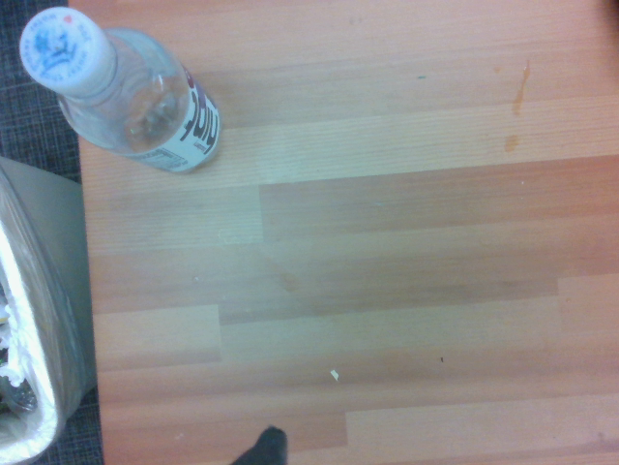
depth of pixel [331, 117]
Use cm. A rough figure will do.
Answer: 44 cm
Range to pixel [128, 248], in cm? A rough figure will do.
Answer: 44 cm
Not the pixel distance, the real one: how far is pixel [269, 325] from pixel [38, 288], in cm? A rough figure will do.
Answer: 24 cm
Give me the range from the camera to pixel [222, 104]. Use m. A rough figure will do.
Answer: 0.44 m
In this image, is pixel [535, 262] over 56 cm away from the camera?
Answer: Nope
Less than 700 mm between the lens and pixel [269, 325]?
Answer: Yep
